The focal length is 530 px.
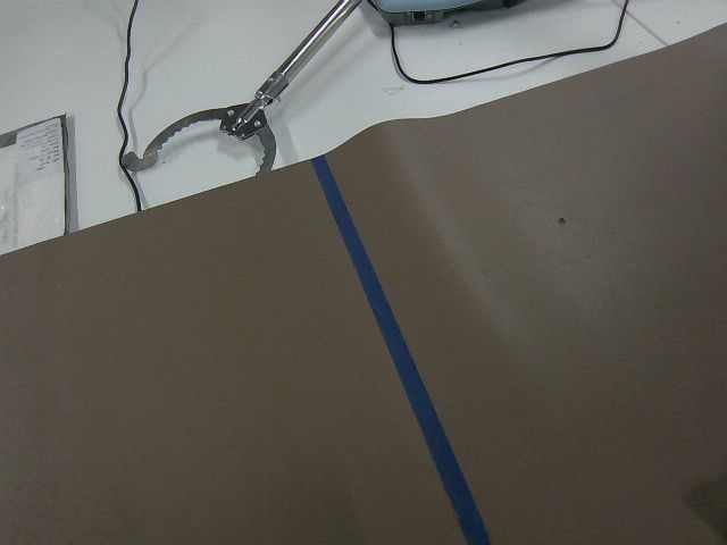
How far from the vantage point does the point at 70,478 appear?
0.260m

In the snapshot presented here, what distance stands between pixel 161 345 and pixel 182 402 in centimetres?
3.9

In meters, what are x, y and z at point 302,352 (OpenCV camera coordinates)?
(-0.033, 0.042, 0.285)

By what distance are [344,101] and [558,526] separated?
0.454 metres

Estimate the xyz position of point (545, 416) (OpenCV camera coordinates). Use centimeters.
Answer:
(8.7, 6.7, 25.3)

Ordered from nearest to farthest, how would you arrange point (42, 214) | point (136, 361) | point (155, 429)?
point (155, 429)
point (136, 361)
point (42, 214)

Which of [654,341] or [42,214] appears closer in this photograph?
[654,341]

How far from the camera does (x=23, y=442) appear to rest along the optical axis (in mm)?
274

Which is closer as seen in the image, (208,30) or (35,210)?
(35,210)

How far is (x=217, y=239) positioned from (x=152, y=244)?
43 mm

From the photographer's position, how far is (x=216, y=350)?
0.292m

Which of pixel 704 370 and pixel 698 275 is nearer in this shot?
pixel 704 370

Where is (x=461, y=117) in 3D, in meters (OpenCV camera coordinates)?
(0.069, -0.112, 0.375)

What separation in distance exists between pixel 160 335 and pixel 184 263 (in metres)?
0.049

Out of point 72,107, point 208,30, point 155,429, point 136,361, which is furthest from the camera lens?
point 208,30

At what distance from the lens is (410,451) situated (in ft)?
0.822

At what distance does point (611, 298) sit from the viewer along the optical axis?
284mm

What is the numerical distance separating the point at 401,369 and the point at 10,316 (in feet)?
0.786

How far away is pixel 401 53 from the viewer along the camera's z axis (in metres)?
0.595

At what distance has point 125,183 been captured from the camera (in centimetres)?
52.2

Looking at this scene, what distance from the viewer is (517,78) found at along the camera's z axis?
55.6 centimetres

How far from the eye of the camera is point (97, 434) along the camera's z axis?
272mm

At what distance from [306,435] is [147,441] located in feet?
0.268
